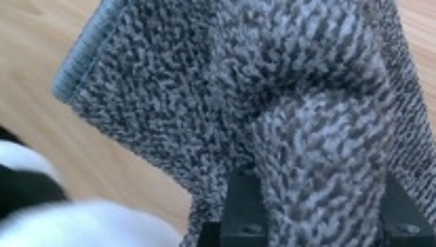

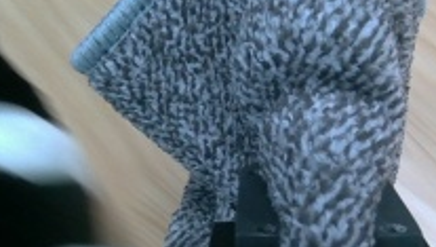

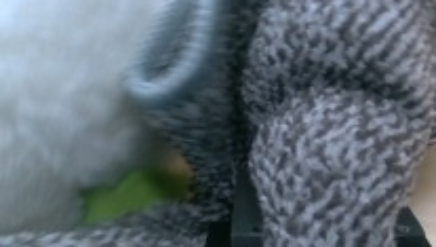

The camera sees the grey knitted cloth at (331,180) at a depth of 6.9 centimeters.
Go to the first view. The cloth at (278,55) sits 8.6 centimeters from the camera.
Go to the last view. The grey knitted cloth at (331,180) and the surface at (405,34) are 2.7 centimeters apart.
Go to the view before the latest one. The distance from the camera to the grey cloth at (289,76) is 8.4 centimeters.
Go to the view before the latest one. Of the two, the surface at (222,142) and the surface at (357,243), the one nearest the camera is the surface at (357,243).
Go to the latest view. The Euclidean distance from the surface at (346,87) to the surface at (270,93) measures 1.3 centimeters.
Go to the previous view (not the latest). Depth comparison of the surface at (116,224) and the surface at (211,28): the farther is the surface at (116,224).
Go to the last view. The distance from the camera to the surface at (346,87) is 7.6 centimeters.
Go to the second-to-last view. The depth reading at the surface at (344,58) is 8.0 centimeters.
